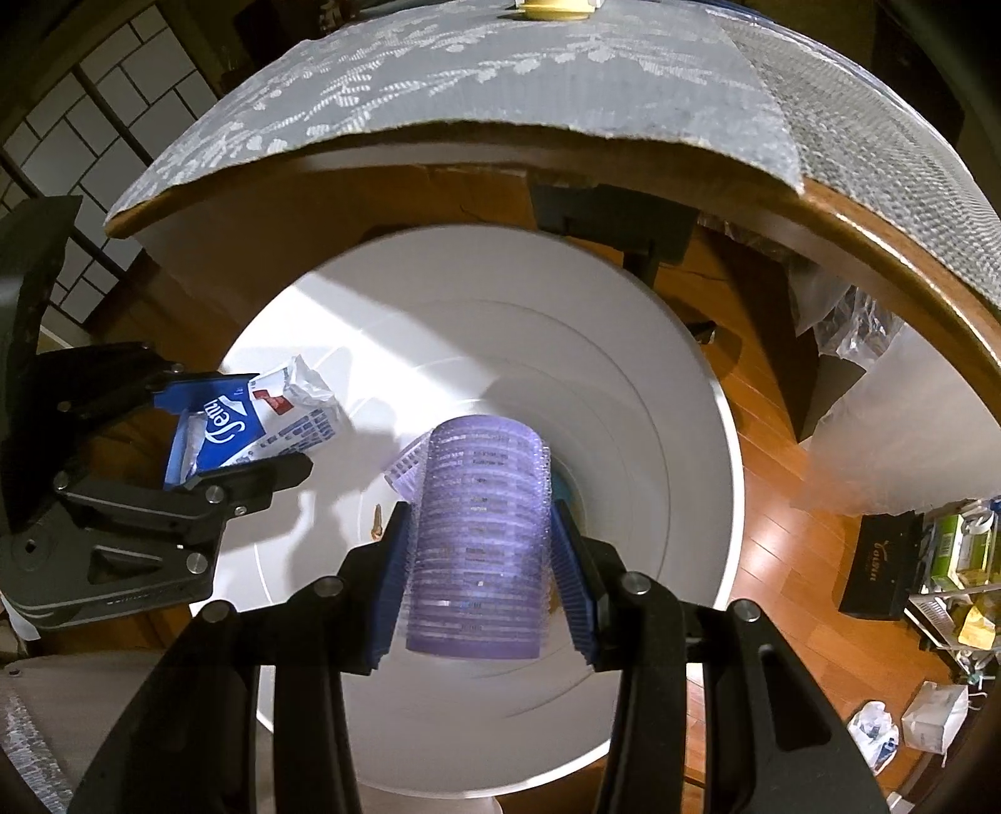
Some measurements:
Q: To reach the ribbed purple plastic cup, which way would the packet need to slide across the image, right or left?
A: right
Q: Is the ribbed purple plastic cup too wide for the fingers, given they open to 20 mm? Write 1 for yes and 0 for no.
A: 1
